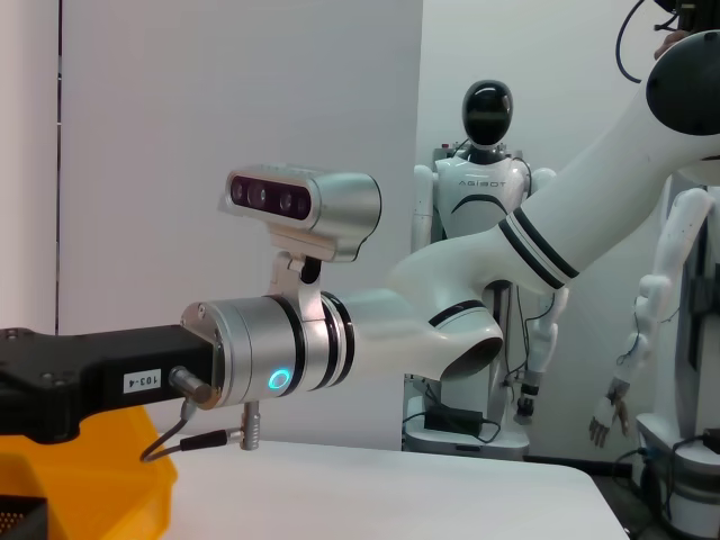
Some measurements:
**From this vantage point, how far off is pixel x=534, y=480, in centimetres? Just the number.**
69

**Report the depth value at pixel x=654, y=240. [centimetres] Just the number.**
278

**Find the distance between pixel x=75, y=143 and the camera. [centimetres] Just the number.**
80

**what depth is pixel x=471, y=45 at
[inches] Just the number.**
105

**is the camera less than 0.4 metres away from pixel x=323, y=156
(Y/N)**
N

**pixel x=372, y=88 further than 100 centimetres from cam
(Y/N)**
N

